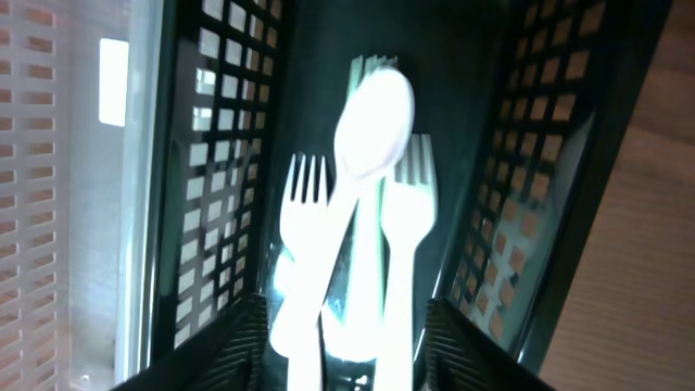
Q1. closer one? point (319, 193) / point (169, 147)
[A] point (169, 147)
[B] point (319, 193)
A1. A

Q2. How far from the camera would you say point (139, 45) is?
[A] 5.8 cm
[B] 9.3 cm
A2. B

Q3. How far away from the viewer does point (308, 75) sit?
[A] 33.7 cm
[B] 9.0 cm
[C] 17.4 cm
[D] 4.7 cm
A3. C

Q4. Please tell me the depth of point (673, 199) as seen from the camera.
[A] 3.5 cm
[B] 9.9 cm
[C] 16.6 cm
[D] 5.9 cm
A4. C

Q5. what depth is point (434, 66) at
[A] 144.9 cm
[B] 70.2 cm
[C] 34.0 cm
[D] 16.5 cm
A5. D

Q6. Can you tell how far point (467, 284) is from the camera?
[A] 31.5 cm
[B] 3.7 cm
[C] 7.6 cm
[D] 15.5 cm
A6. D

